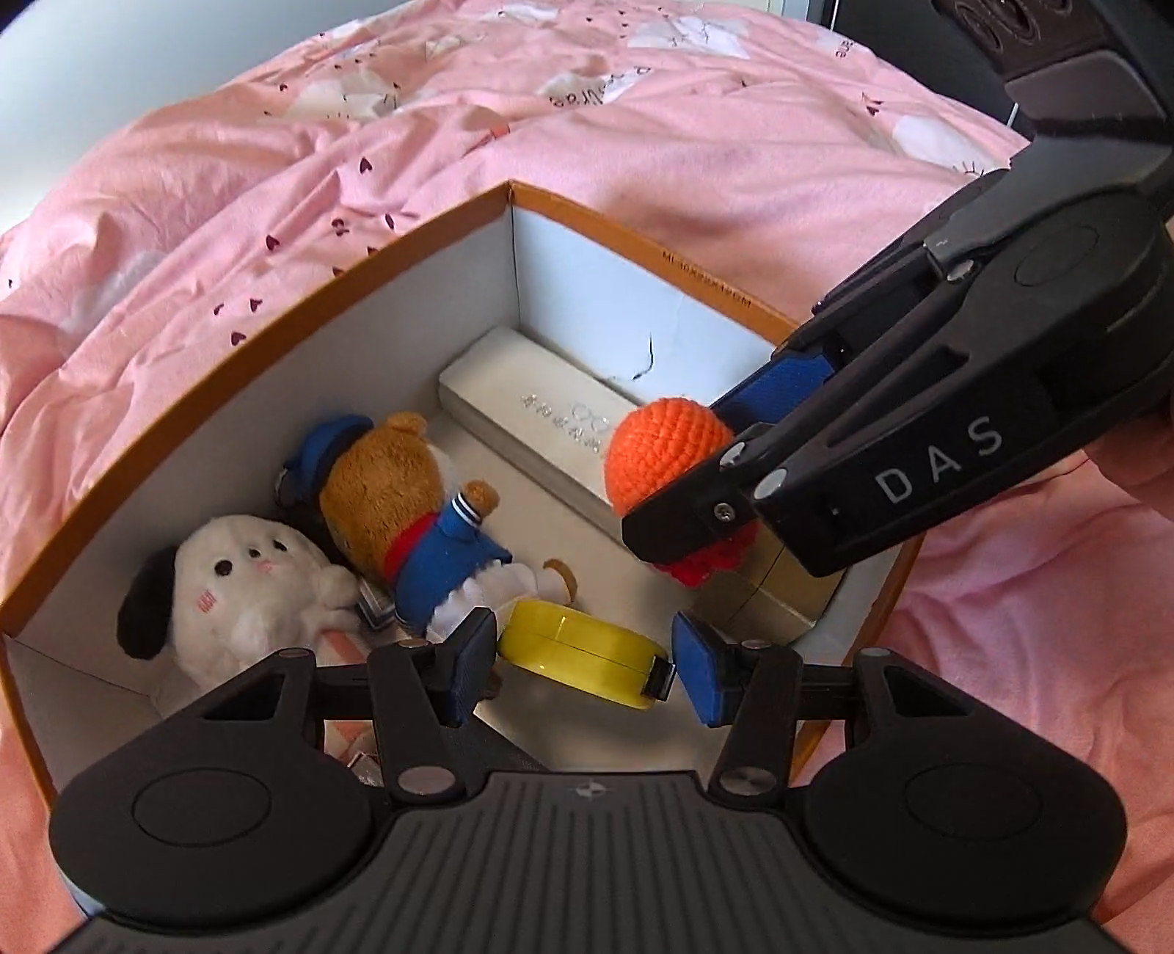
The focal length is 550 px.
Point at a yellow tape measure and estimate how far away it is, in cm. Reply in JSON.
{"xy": [596, 657], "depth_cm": 14.1}
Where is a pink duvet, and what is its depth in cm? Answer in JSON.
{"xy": [760, 144], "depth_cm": 25.4}
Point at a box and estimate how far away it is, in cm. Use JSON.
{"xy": [523, 260], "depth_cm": 23.8}
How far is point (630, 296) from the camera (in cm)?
21.3
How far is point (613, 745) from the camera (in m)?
0.20
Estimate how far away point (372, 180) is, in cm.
32.8
